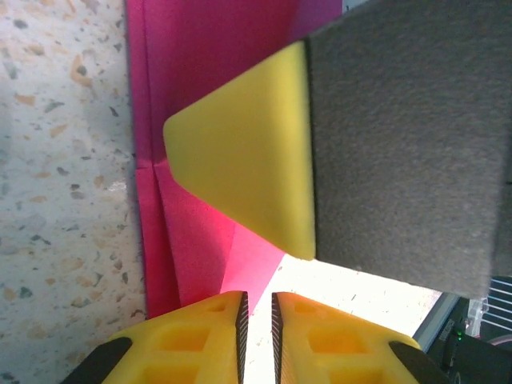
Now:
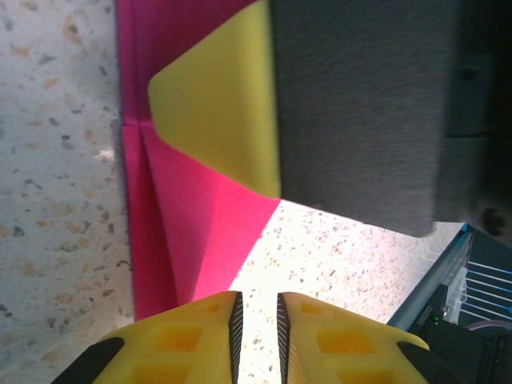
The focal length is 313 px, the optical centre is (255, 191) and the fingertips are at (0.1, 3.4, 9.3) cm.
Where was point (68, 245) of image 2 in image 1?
[79, 300]
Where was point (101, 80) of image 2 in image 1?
[111, 122]
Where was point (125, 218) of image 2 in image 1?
[139, 265]
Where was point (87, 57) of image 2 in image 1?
[97, 98]
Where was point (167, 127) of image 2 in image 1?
[184, 173]
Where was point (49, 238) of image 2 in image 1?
[58, 295]
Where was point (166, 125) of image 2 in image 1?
[182, 170]
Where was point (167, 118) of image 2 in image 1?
[184, 164]
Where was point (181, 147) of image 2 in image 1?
[199, 194]
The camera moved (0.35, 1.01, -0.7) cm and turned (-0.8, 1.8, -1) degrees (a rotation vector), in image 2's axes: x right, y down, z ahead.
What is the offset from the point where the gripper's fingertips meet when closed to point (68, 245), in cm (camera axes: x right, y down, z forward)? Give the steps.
Match in image 1: (79, 300)
Lens distortion: small
Without the rotation = (79, 300) rotated by (0.8, -1.8, 1) degrees = (65, 294)
Disparity in y = 294 − 245 = 49 px
Pixels from centre = 294 − 191 = 103 px
Depth = (focal length × move down − pixels from centre × move ahead) / disparity = (313 × 1.01 − 103 × (-0.7)) / 49 = (316.13 − (-72.1)) / 49 = 388.23 / 49 = 7.9 cm
Right of the camera = (x − centre x) × depth / focal length = (68 − 255) × 7.9 / 313 = -4.7 cm
Down from the camera = (y − centre y) × depth / focal length = (245 − 191) × 7.9 / 313 = 1.4 cm
Offset = (right, down, depth) − fingertips = (-4.7, 1.4, 7.9) − (0.1, 3.4, 9.3) = (-4.8, -2.0, -1.4) cm
Between the fingers? no
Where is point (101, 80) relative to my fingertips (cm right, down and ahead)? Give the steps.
Match in image 1: (111, 122)
Lens distortion: small
Without the rotation = (111, 122) rotated by (0.8, -1.8, 1) degrees = (100, 114)
Disparity in y = 114 − 80 = 34 px
Pixels from centre = 114 − 191 = -77 px
Depth = (focal length × move down − pixels from centre × move ahead) / disparity = (313 × 1.01 − (-77) × (-0.7)) / 34 = (316.13 − 53.9) / 34 = 262.23 / 34 = 7.7 cm
Right of the camera = (x − centre x) × depth / focal length = (101 − 255) × 7.7 / 313 = -3.8 cm
Down from the camera = (y − centre y) × depth / focal length = (80 − 191) × 7.7 / 313 = -2.7 cm
Offset = (right, down, depth) − fingertips = (-3.8, -2.7, 7.7) − (0.1, 3.4, 9.3) = (-3.9, -6.1, -1.6) cm
Between the fingers? no
